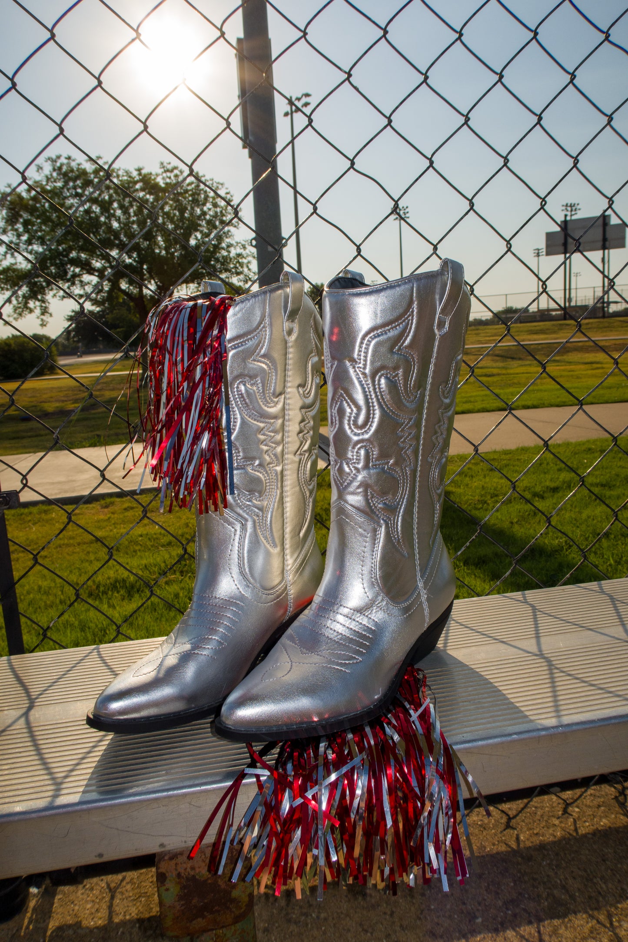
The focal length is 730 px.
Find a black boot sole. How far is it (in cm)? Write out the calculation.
Location: (354, 718)
Edge pixels: (224, 738), (450, 614)
Span in the image = √((450 - 224)² + (738 - 614)²) = 258 px
Real span ≈ 18.4 cm
Depth = focal length × real span / span in the image = 730 × 18.4 / 258 = 52.1 cm
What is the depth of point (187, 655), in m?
0.56
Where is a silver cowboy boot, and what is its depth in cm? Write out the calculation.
Location: (370, 512)
Edge pixels: (321, 734), (445, 259)
Span in the image = √((445 - 321)² + (734 - 259)²) = 491 px
Real span ≈ 37.9 cm
Depth = focal length × real span / span in the image = 730 × 37.9 / 491 = 56.3 cm
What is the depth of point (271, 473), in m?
0.62
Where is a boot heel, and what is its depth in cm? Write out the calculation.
Location: (430, 637)
Edge pixels: (412, 663), (453, 603)
Span in the image = √((453 - 412)² + (663 - 603)²) = 73 px
Real span ≈ 6.1 cm
Depth = focal length × real span / span in the image = 730 × 6.1 / 73 = 61.0 cm
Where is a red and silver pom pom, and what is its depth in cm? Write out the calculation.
Location: (353, 804)
Edge pixels: (189, 855), (466, 771)
Span in the image = √((466 - 189)² + (855 - 771)²) = 289 px
Real span ≈ 19.5 cm
Depth = focal length × real span / span in the image = 730 × 19.5 / 289 = 49.3 cm
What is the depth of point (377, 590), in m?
0.58
